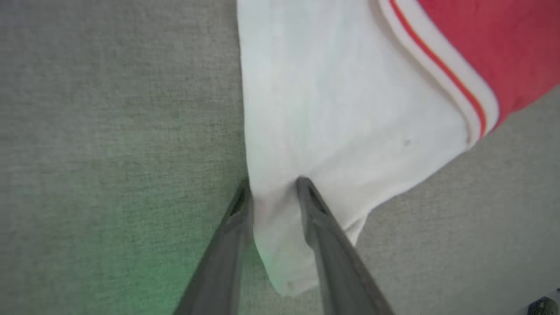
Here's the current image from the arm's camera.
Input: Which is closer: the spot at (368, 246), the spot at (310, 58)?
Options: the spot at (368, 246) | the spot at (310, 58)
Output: the spot at (310, 58)
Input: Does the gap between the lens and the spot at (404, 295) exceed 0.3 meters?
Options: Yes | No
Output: No
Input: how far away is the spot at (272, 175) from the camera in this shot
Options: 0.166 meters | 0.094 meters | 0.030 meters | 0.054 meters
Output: 0.094 meters
